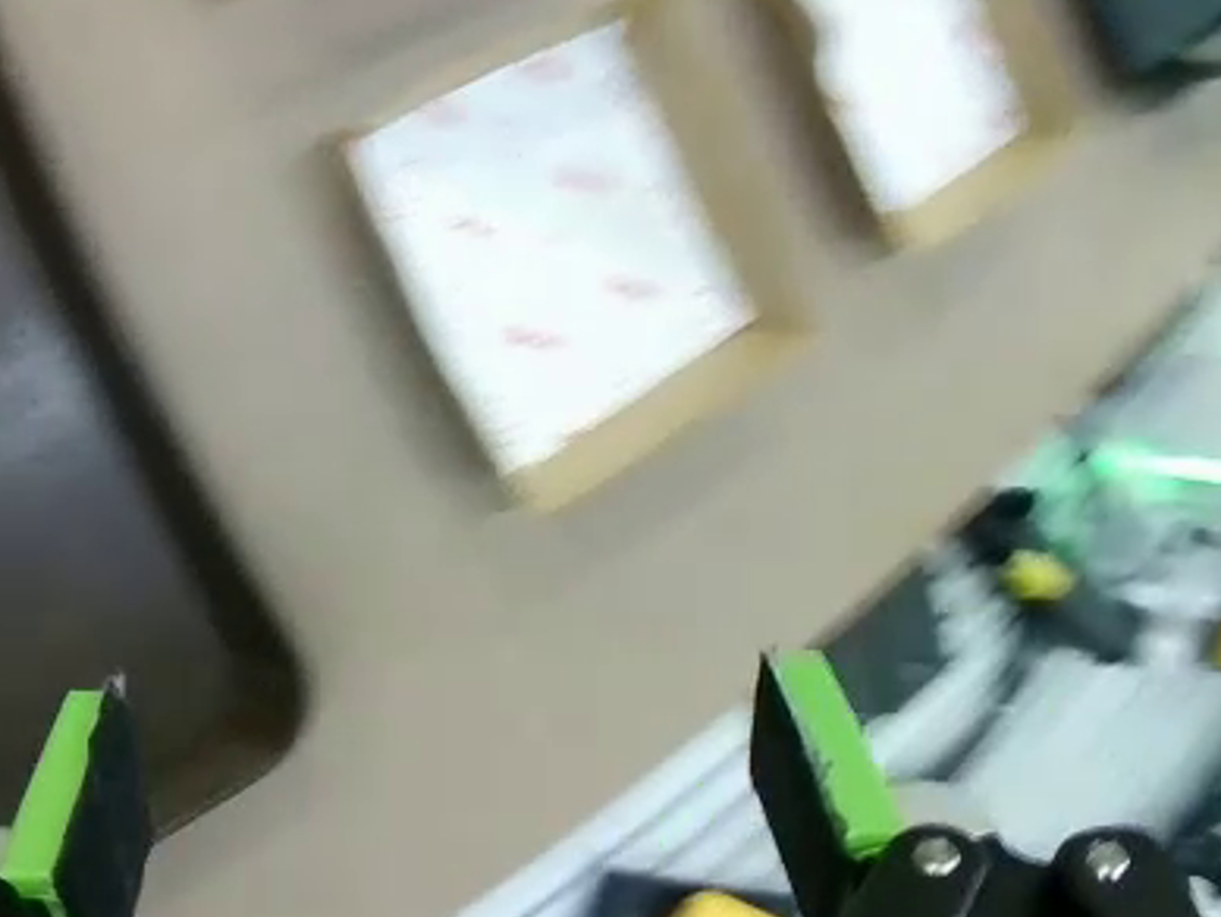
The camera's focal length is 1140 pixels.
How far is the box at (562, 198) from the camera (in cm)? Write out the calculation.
Real span ≈ 15.1 cm
Opposite edges: (495, 64), (679, 432)
Span in pixels = √((679 - 495)² + (432 - 64)²) = 411 px
Distance from the camera = focal length · real span / span in pixels = 1140 · 15.1 / 411 = 41.9 cm
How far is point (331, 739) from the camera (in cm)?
37.5
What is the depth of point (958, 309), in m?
0.502
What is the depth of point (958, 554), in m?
0.684
